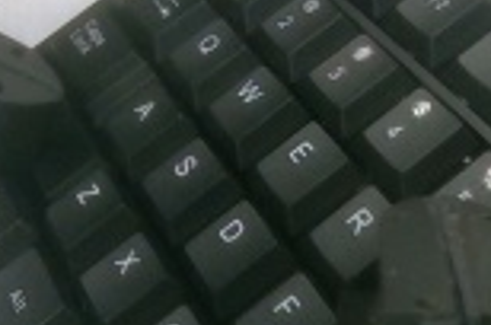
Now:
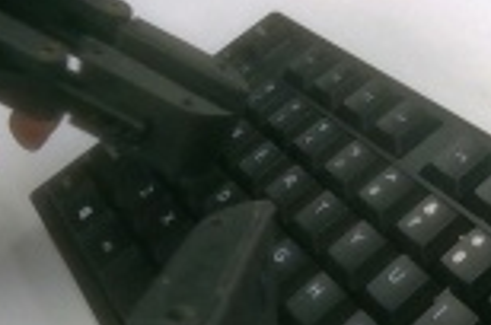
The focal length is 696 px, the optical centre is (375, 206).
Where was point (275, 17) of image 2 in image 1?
out of view
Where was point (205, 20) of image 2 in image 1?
out of view
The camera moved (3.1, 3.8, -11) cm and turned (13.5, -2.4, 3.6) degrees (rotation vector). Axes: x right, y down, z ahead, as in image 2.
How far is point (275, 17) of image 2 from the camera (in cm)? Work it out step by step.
Same point in image 1: out of view, so can't triangulate
Estimated depth ~ 29.5 cm
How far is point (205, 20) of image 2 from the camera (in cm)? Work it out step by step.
Same point in image 1: out of view, so can't triangulate
Estimated depth ~ 35.0 cm
